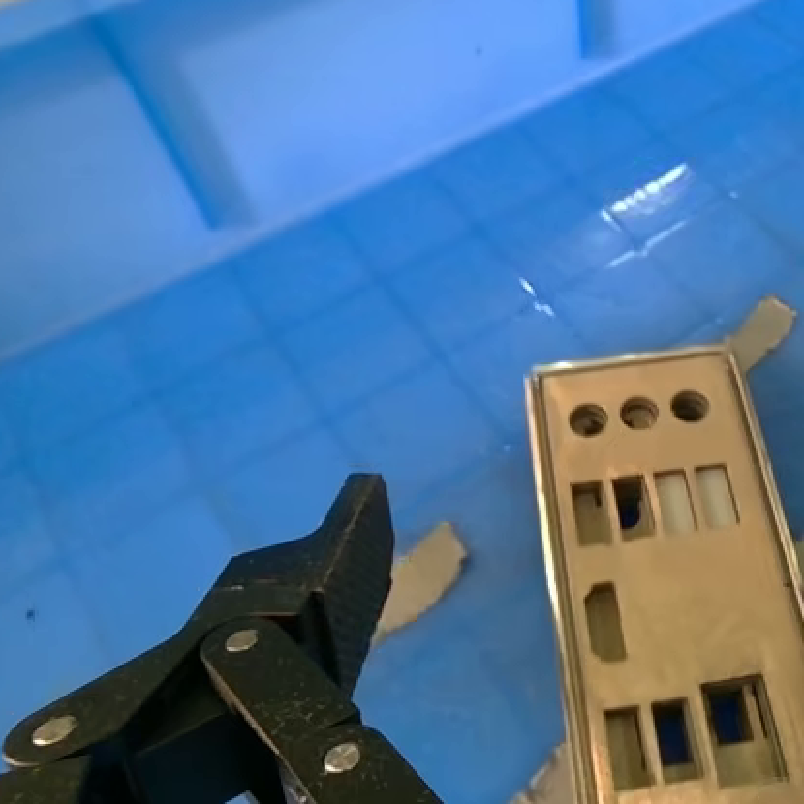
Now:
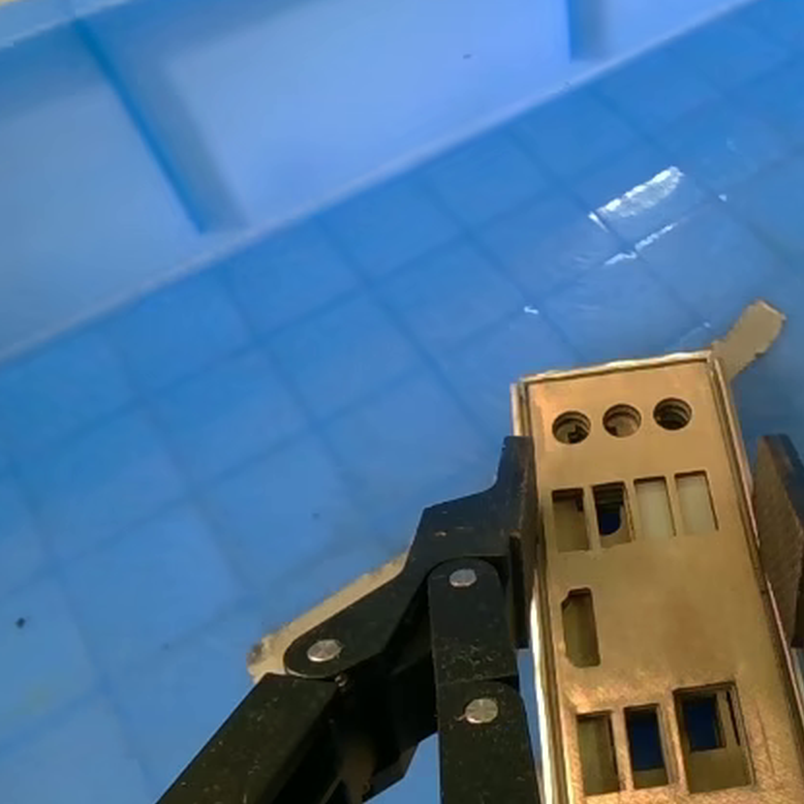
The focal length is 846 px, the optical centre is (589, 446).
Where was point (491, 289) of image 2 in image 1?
[500, 285]
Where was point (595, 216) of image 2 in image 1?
[606, 213]
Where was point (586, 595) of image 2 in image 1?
[609, 590]
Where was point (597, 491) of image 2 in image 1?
[617, 484]
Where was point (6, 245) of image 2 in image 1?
[16, 238]
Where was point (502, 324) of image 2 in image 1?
[512, 320]
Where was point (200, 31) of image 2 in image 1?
[212, 25]
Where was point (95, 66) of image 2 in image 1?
[104, 62]
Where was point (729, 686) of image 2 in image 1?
[755, 680]
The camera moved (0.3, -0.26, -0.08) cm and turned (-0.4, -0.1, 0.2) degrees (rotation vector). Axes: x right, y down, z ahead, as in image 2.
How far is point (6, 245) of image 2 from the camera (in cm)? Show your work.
In image 1: (16, 238)
Lens distortion: small
Corrected for the turn = (16, 238) rotated by (0.4, 0.1, -0.2) degrees = (16, 234)
Disparity in y = 234 - 245 = -11 px
Pixels from centre = 234 - 446 = -212 px
Depth = (focal length · move down - pixels from centre · move ahead) / disparity = (846 · (-0.26) - (-212) · (-0.08)) / (-11) = (-219.96 - 16.96) / (-11) = -236.92 / (-11) = 21.5 cm
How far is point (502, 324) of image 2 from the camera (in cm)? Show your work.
In image 1: (512, 320)
Lens distortion: small
Corrected for the turn = (512, 320) rotated by (0.4, 0.1, -0.2) degrees = (513, 314)
Disparity in x = 513 - 502 = 11 px
Pixels from centre = 513 - 589 = -76 px
Depth = (focal length · move right - pixels from centre · move ahead) / disparity = (846 · 0.3 - (-76) · (-0.08)) / 11 = (253.8 - 6.08) / 11 = 247.72 / 11 = 22.5 cm
